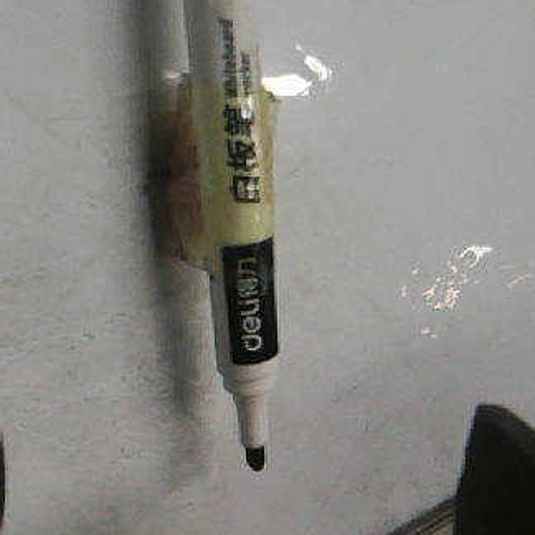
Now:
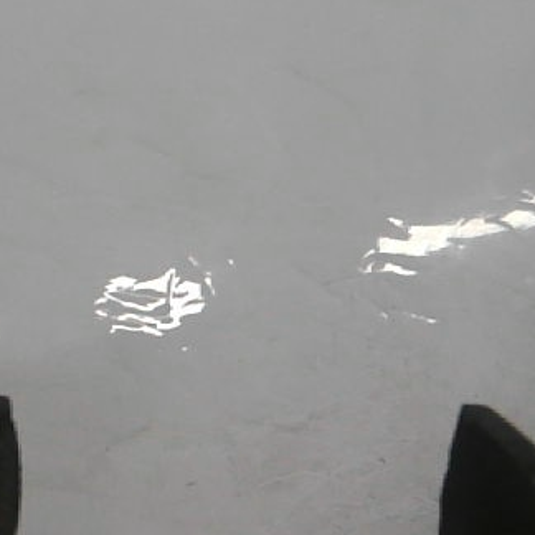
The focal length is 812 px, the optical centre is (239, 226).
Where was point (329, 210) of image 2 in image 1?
[60, 26]
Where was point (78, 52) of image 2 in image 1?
out of view
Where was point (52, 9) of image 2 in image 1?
out of view
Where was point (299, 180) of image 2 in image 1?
out of view
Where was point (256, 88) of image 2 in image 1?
out of view
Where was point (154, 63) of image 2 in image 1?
out of view
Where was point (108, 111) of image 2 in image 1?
out of view
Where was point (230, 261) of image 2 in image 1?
out of view
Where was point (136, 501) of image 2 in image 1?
out of view
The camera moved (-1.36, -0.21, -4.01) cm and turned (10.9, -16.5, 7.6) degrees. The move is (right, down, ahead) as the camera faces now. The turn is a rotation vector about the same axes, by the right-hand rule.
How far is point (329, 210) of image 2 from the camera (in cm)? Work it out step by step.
Match in image 1: (60, 26)
Lens distortion: small
With the camera's turn undone = (60, 26) rotated by (-10.9, 16.5, -7.6) degrees = (285, 197)
Shift in x = 285 − 329 = -44 px
Pixels from centre = 285 − 239 = 46 px
Depth = (focal length × move right − pixels from centre × move ahead) / shift = (812 × (-1.36) − 46 × (-4.01)) / (-44) = (-1104.32 − (-184.46)) / (-44) = -919.86 / (-44) = 20.9 cm
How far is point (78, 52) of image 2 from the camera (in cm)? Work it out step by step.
Match in image 1: out of view, so can't triangulate
Depth ≈ 18.9 cm
